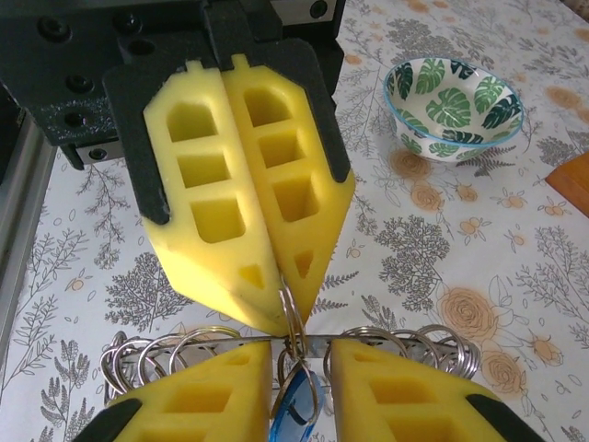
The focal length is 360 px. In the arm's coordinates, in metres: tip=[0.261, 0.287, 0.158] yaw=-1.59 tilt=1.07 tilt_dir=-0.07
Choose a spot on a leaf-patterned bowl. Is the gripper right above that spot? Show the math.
Leaf-patterned bowl: pixel (455, 110)
Spot straight below the gripper: (301, 357)
Gap right in the image ≈ 0.172 m
Gap up in the image ≈ 0.272 m
Image right, in the arm's axes = (cos(yaw), sin(yaw)) = (cos(-1.59), sin(-1.59)) = (-0.019, -1.000)
Image up, in the arm's axes = (-sin(yaw), cos(yaw)) = (1.000, -0.019)
Move = gap right × image right + gap up × image up = 0.172 × (-0.019, -1.000) + 0.272 × (1.000, -0.019) = (0.269, -0.177) m
Goal = tip + move = (0.261, 0.287) + (0.269, -0.177) = (0.530, 0.110) m
Distance to move = √(0.269² + (-0.177)²) = 0.322 m
Lined up (within 0.02 m)? 0.322 ≥ 0.02, so no
